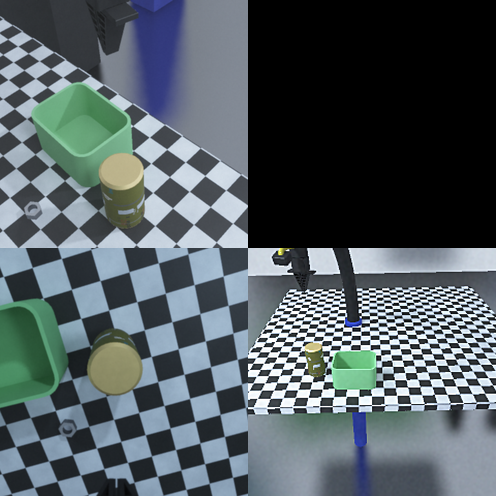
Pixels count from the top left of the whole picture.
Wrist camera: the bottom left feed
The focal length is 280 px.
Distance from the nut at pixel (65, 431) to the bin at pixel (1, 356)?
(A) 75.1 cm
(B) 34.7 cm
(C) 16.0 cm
(C) 16.0 cm

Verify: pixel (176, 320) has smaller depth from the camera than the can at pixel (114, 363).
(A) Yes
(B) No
(B) No

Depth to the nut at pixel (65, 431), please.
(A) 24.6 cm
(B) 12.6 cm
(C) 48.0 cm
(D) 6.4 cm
(C) 48.0 cm

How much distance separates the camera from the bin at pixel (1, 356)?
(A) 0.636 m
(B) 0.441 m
(B) 0.441 m

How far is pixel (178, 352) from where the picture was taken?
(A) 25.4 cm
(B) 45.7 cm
(B) 45.7 cm

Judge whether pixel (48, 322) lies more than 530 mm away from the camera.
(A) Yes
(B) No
(B) No

